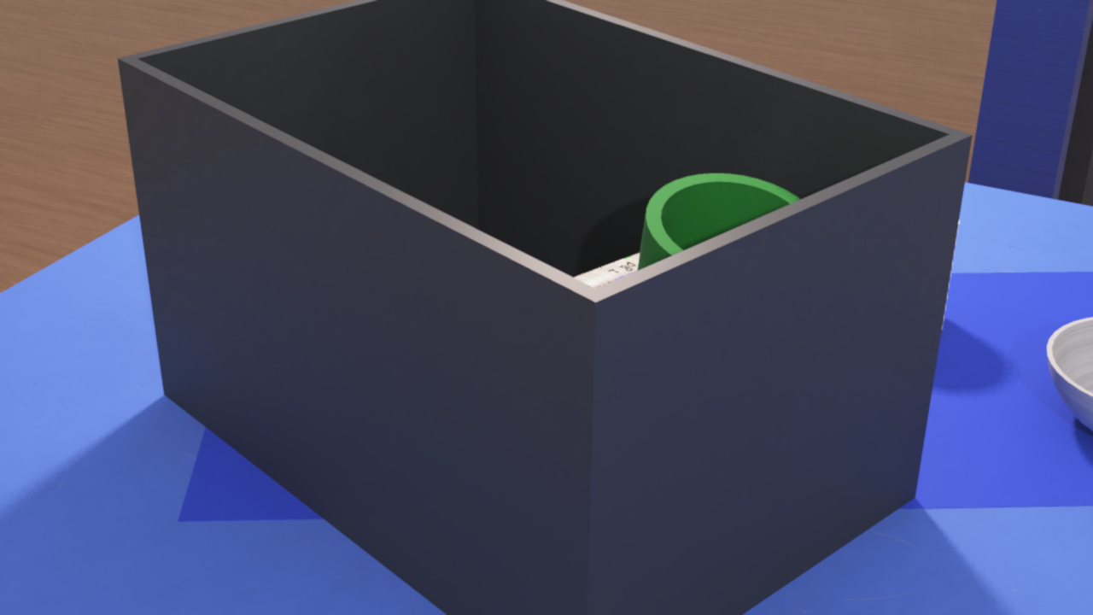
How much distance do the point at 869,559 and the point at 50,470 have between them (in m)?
0.465

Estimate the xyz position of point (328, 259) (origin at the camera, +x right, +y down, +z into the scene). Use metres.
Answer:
(-0.106, -0.023, 0.715)

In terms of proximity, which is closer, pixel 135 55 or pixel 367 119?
pixel 135 55

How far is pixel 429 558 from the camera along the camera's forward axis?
73.6 cm

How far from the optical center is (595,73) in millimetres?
905

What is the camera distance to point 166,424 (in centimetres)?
89.3

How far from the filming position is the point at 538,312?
602 millimetres

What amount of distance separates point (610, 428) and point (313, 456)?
0.796 ft

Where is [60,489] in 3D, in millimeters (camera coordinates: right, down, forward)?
(-276, 103, 835)

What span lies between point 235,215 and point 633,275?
0.887ft

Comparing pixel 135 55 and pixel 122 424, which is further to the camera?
pixel 122 424

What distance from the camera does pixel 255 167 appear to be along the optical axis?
74.0 cm

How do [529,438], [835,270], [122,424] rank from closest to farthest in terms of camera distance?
[529,438] < [835,270] < [122,424]

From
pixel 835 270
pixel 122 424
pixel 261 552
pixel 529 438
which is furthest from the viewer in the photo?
pixel 122 424

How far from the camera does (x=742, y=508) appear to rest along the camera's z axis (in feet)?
2.317

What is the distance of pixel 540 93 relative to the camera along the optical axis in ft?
3.120

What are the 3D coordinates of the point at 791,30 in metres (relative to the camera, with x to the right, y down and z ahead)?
(0.672, -0.761, 4.045)

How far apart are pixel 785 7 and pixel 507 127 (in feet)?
11.158

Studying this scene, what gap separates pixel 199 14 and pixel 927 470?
11.800 ft

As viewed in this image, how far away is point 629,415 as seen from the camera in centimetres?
61.5

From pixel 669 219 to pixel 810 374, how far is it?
123 millimetres

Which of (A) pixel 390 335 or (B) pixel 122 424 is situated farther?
(B) pixel 122 424

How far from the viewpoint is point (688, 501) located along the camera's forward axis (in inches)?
26.42
